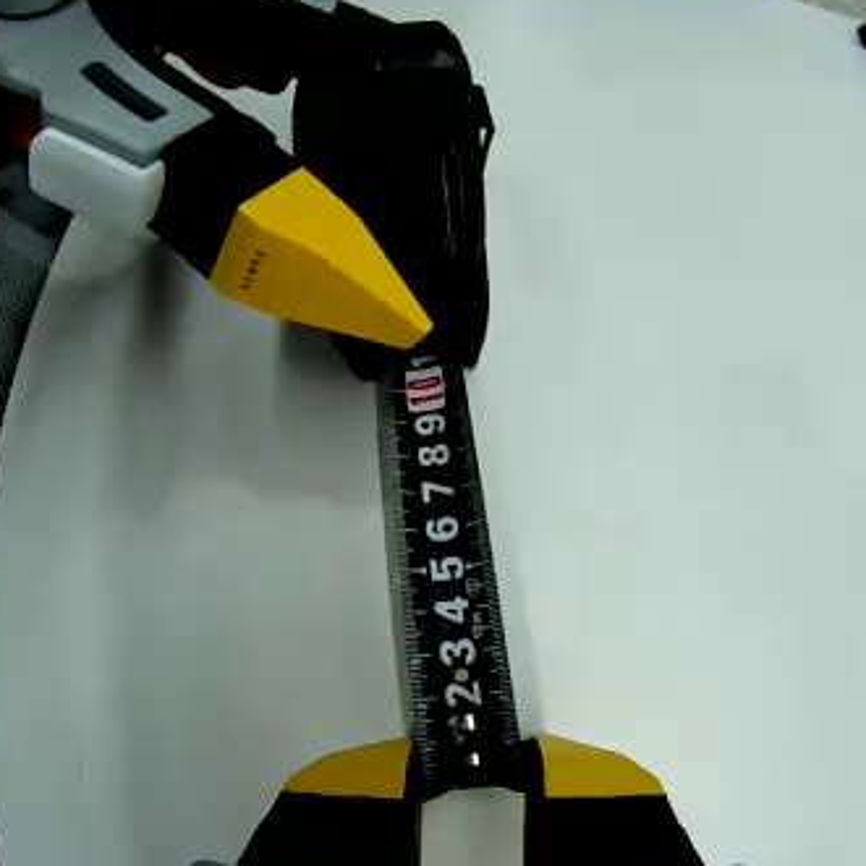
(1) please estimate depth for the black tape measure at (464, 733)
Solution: 10.6 cm
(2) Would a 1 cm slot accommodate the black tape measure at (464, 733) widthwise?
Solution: no
